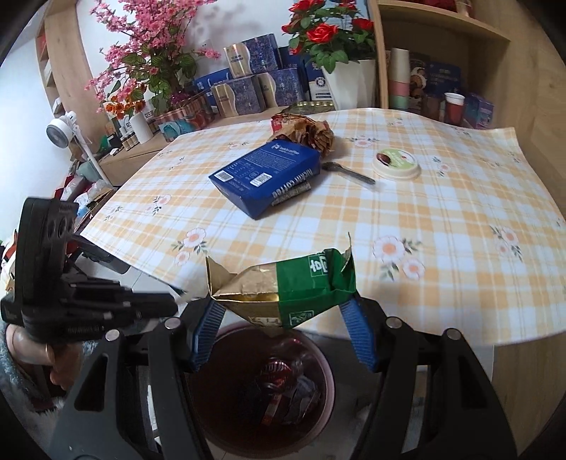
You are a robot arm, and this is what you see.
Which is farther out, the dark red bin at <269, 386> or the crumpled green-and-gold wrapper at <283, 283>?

dark red bin

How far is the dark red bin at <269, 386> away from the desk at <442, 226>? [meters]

0.481

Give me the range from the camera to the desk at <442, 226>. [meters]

0.231

